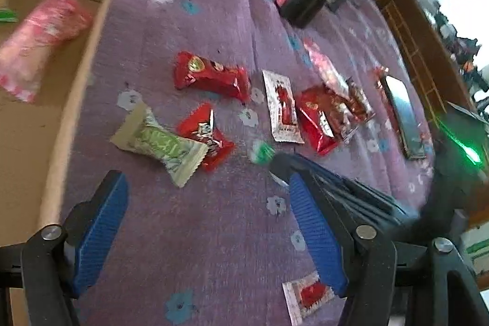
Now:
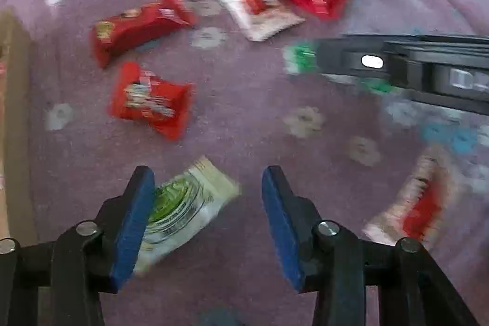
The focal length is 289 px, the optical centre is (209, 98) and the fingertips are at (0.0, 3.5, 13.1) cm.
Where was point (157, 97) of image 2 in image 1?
[215, 140]
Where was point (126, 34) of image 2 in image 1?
[208, 80]
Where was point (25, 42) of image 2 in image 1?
[118, 11]
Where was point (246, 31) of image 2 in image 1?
[273, 130]
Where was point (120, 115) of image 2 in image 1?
[183, 134]
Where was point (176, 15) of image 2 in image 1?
[239, 88]
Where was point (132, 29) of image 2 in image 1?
[214, 80]
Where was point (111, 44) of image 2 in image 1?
[196, 79]
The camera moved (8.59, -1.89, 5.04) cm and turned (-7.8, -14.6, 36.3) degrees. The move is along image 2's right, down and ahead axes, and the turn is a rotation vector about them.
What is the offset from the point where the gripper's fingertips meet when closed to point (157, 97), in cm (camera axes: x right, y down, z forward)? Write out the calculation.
In image 1: (215, 140)
Lens distortion: small
With the camera's turn undone = (215, 140) rotated by (7.8, 14.6, -36.3) degrees = (298, 68)
Parallax in x = 298 − 157 = 141 px
Pixels from centre = 298 − 209 = 89 px
Depth = (focal length × move right − pixels from centre × move ahead) ÷ parallax = (289 × 8.59 − 89 × 5.04) ÷ 141 = (2482.51 − 448.56) ÷ 141 = 2033.95 ÷ 141 = 14.4 cm
Right of the camera = (x − centre x) × depth ÷ focal length = (157 − 209) × 14.4 ÷ 289 = -2.6 cm
Down from the camera = (y − centre y) × depth ÷ focal length = (97 − 98) × 14.4 ÷ 289 = 0.0 cm
Offset = (right, down, depth) − fingertips = (-2.6, 0.0, 14.4) − (0.0, 3.5, 13.1) = (-2.6, -3.5, 1.3) cm
Between the fingers? no
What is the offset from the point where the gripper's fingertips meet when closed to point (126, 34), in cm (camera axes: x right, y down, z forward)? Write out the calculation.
In image 1: (208, 80)
Lens distortion: small
With the camera's turn undone = (208, 80) rotated by (7.8, 14.6, -36.3) degrees = (255, 22)
Parallax in x = 255 − 126 = 129 px
Pixels from centre = 255 − 209 = 46 px
Depth = (focal length × move right − pixels from centre × move ahead) ÷ parallax = (289 × 8.59 − 46 × 5.04) ÷ 129 = (2482.51 − 231.84) ÷ 129 = 2250.67 ÷ 129 = 17.4 cm
Right of the camera ≈ -5.2 cm
Down from the camera ≈ -4.0 cm
Offset = (right, down, depth) − fingertips = (-5.2, -4.0, 17.4) − (0.0, 3.5, 13.1) = (-5.2, -7.5, 4.3) cm
Between the fingers? no
